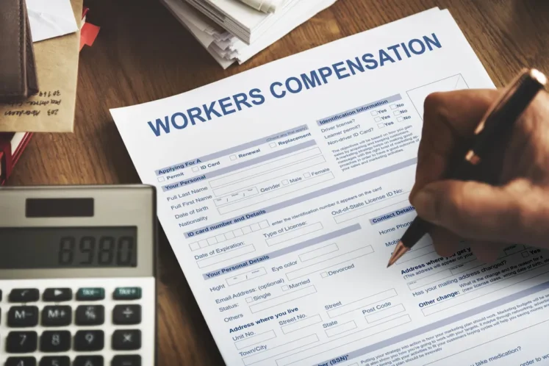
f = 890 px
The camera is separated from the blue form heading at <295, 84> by 0.528 m.
